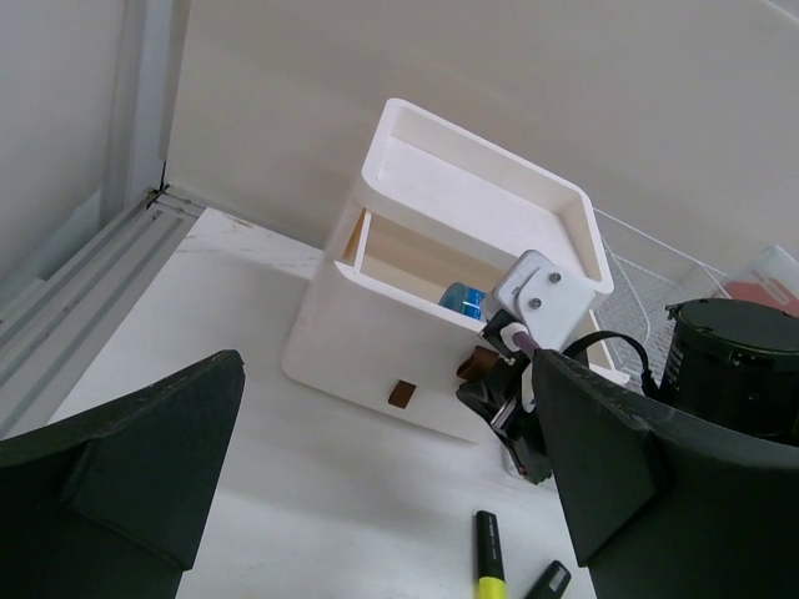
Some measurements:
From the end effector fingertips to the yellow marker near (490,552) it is 0.414m.
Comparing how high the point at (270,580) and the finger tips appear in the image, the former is lower.
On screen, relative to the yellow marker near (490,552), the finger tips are higher.
